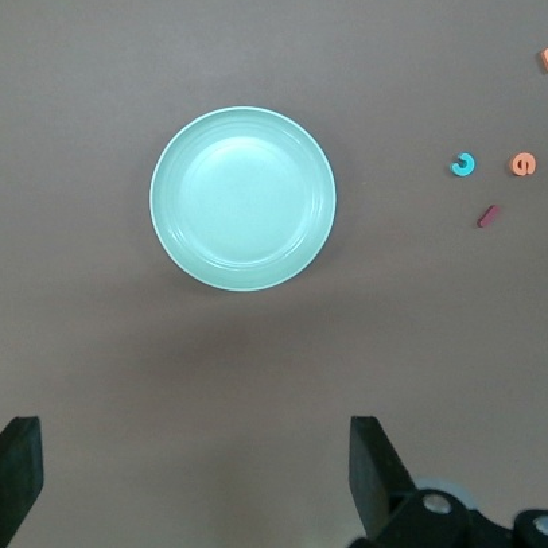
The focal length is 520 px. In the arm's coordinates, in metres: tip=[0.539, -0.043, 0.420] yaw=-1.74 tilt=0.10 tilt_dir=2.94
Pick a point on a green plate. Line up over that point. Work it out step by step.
Green plate: pixel (243, 183)
Spot straight below the gripper: (222, 216)
Error right in the image ≈ 0.023 m
Error up in the image ≈ 0.035 m
Image right, in the arm's axes = (cos(yaw), sin(yaw)) = (cos(-1.74), sin(-1.74)) = (-0.168, -0.986)
Image up, in the arm's axes = (-sin(yaw), cos(yaw)) = (0.986, -0.168)
Move = error right × image right + error up × image up = 0.023 × (-0.168, -0.986) + 0.035 × (0.986, -0.168) = (0.031, -0.029) m
Goal = tip + move = (0.539, -0.043) + (0.031, -0.029) = (0.570, -0.072) m
Distance to move = √(0.031² + (-0.029)²) = 0.042 m
Lined up before moving (within 0.02 m)? 0.042 ≥ 0.02, so no
